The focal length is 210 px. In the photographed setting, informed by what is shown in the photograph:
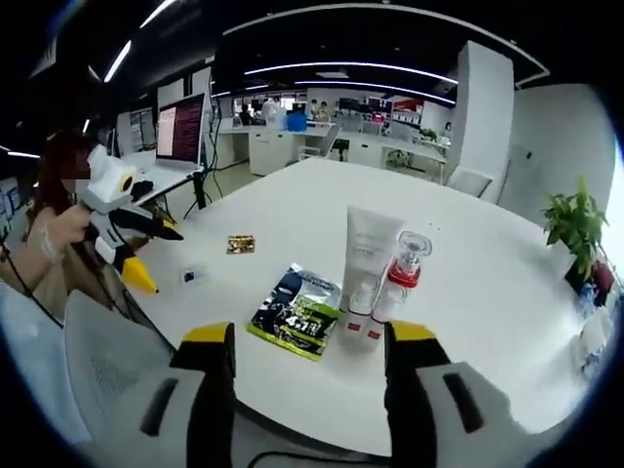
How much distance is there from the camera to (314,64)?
12.614 ft

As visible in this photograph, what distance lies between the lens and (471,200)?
82.2cm

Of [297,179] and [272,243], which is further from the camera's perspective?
[297,179]

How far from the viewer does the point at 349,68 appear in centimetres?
403.2

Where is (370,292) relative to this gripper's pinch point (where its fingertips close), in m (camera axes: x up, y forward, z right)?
(-0.008, 0.079, 0.054)

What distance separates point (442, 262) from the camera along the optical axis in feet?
1.362

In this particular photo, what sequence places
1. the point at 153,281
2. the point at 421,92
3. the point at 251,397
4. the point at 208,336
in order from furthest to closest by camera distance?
1. the point at 421,92
2. the point at 153,281
3. the point at 251,397
4. the point at 208,336

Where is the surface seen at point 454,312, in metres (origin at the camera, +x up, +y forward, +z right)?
(-0.149, 0.293, 0.271)

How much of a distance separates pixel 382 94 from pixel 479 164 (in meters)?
3.843

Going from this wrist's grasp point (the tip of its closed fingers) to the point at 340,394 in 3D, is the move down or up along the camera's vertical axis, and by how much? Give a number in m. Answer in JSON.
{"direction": "down", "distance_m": 0.147}

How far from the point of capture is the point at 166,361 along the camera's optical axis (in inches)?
8.01

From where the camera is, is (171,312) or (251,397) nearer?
(251,397)

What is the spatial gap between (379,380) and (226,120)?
4.103 m

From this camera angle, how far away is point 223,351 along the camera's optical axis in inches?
2.97

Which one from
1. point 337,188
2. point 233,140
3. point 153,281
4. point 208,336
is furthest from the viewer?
point 233,140

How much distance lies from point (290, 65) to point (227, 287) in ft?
18.190

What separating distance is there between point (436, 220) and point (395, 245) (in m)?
0.516

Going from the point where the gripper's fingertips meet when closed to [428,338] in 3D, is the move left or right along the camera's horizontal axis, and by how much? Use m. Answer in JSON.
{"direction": "right", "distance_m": 0.048}

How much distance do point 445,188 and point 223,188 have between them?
271.3 cm

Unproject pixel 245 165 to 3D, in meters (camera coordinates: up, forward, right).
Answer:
(1.347, 3.777, -1.288)

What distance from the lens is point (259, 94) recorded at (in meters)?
4.961

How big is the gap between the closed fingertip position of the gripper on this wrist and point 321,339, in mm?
169

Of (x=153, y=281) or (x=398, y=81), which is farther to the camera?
(x=398, y=81)

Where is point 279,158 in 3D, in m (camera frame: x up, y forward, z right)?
(1.080, 2.809, -0.445)

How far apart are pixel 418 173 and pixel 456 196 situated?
3458 mm

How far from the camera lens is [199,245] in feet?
1.467

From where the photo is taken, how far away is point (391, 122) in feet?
13.903
